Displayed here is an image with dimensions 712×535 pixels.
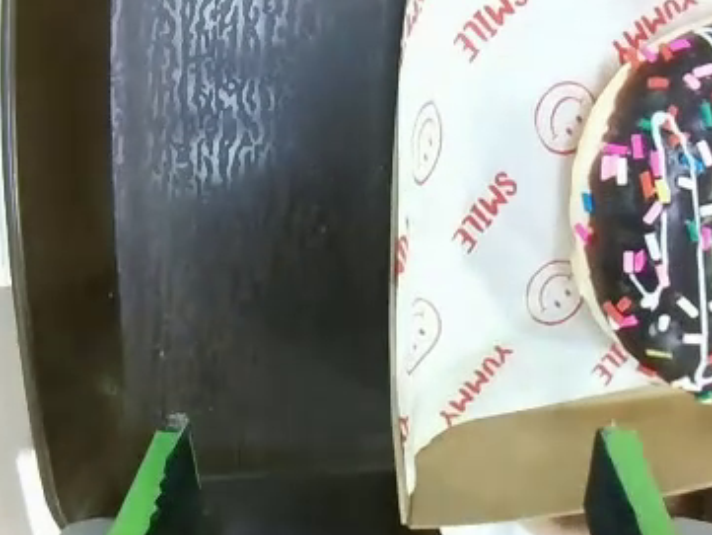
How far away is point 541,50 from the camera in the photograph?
15.4 cm

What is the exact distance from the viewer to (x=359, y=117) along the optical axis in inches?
7.20

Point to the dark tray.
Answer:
[263,160]

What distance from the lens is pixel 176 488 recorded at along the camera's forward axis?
13.0 centimetres

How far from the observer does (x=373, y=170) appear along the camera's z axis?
18.6 cm
